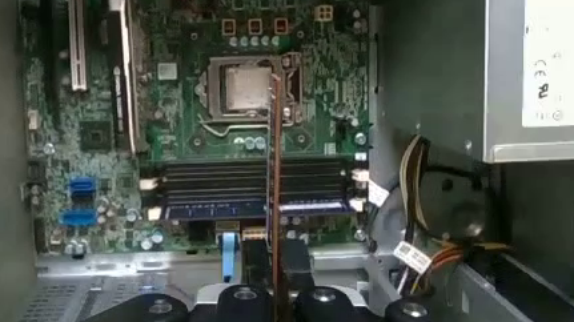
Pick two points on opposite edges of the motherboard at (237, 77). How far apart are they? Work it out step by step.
Real span: about 24.4 cm
Edges: (26, 84), (368, 73)
Span in the image = sqrt((368 - 26)^2 + (84 - 73)^2) = 342 px
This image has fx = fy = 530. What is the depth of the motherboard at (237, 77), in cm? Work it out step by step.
Depth = focal length * real span / span in the image = 530 * 24.4 / 342 = 37.8 cm
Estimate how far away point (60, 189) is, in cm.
37.7
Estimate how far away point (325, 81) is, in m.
0.380
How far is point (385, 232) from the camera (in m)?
0.405
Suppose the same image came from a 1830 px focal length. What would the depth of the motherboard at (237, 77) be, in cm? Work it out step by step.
Depth = focal length * real span / span in the image = 1830 * 24.4 / 342 = 130.6 cm
